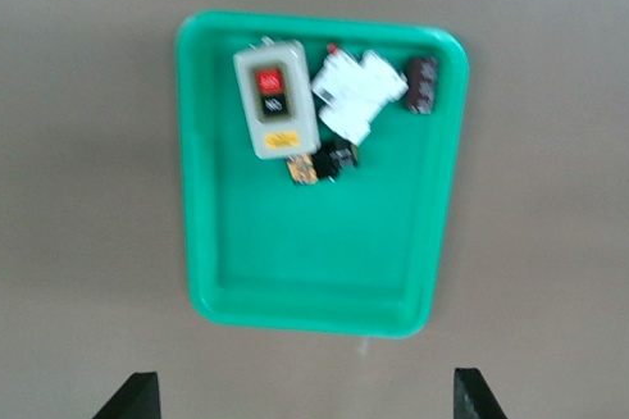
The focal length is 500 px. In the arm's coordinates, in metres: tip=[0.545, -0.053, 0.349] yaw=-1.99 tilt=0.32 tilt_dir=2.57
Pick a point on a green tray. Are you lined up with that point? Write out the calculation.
Green tray: at (338, 256)
Going straight down, the gripper lands at: (345, 123)
Gap right in the image ~ -0.012 m
Gap up in the image ~ -0.161 m
Image right, in the arm's axes = (cos(yaw), sin(yaw)) = (cos(-1.99), sin(-1.99)) = (-0.407, -0.913)
Image up, in the arm's axes = (-sin(yaw), cos(yaw)) = (0.913, -0.407)
Move = gap right * image right + gap up * image up = -0.012 * (-0.407, -0.913) + (-0.161) * (0.913, -0.407) = (-0.142, 0.076) m
Goal = tip + move = (0.545, -0.053) + (-0.142, 0.076) = (0.403, 0.023) m
Distance to move = sqrt((-0.142)**2 + 0.076**2) = 0.161 m
Lined up (within 0.02 m)? 0.161 >= 0.02, so no
